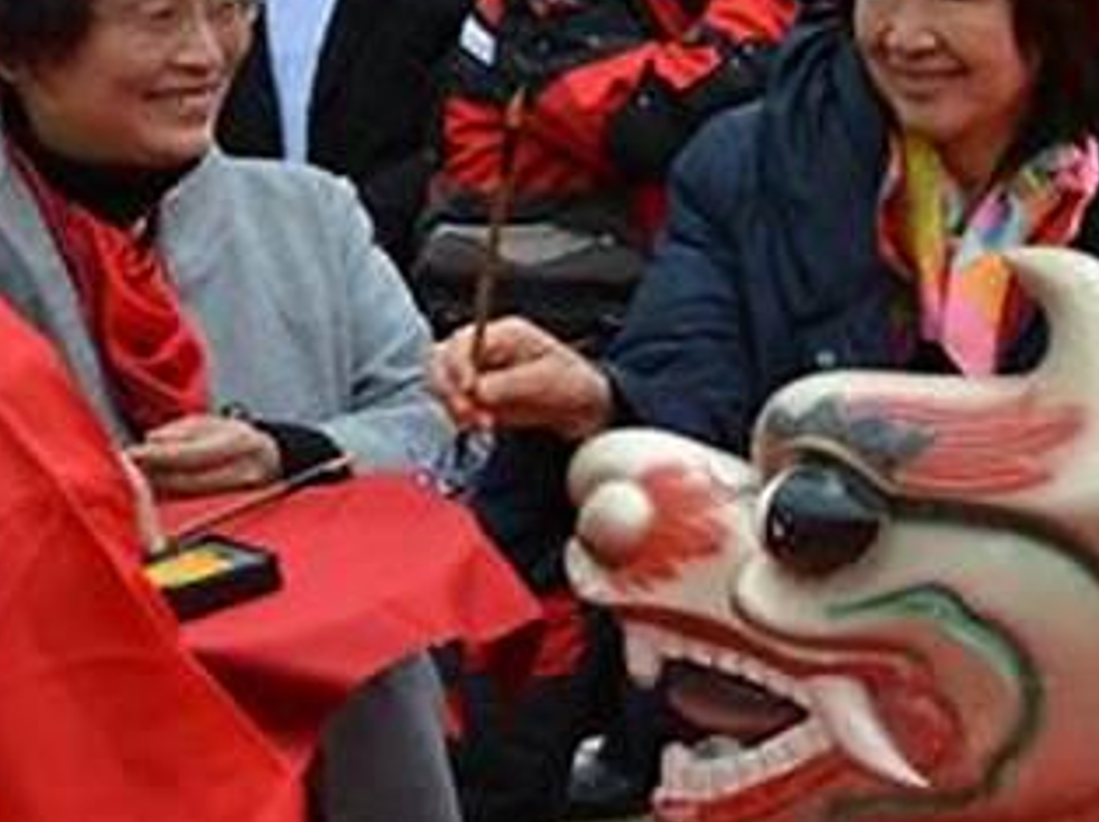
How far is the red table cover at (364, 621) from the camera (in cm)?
194.3
